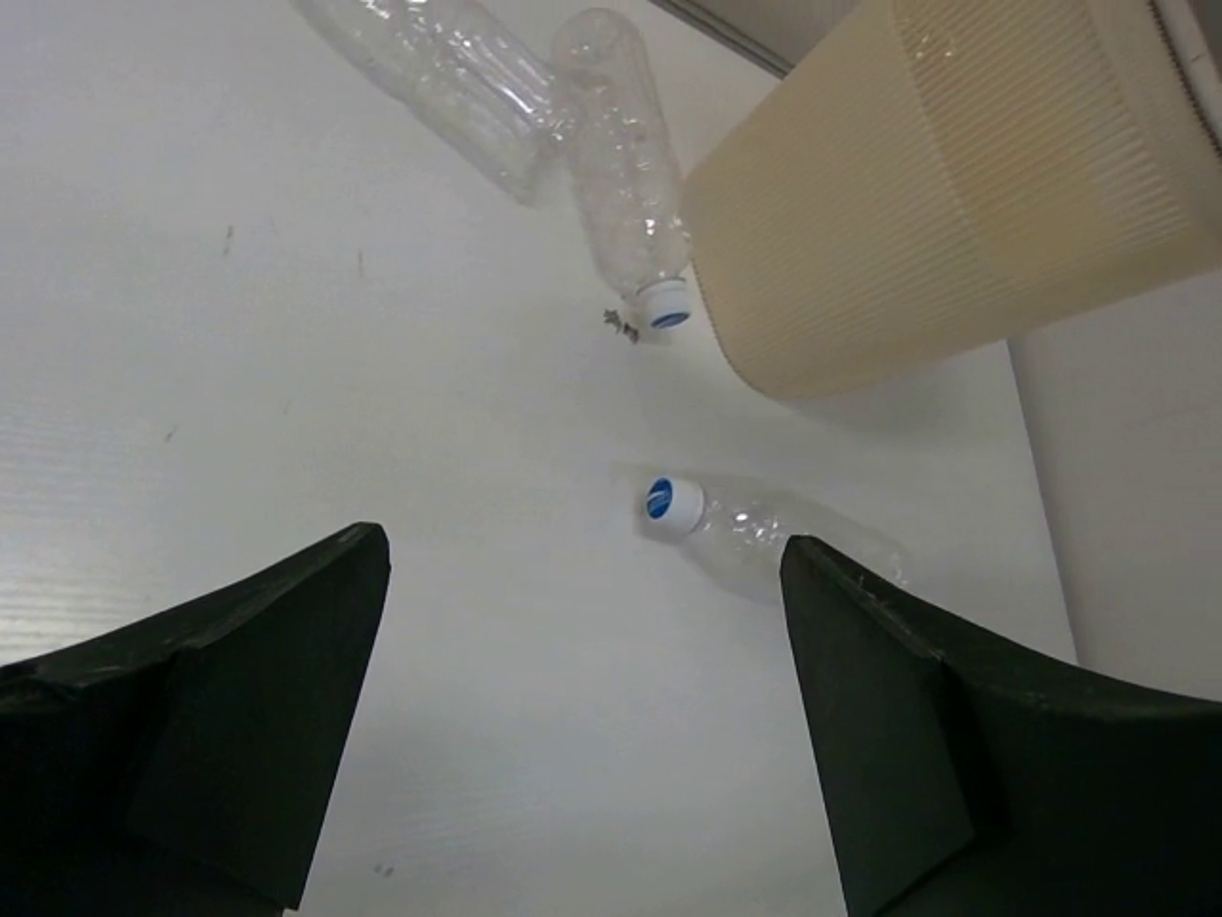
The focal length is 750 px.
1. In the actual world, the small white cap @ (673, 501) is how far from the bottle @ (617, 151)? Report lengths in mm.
241 mm
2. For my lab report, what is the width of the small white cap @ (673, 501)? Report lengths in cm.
3.4 cm
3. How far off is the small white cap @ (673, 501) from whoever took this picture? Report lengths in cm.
43.2 cm
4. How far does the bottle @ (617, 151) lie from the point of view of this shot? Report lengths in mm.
499 mm
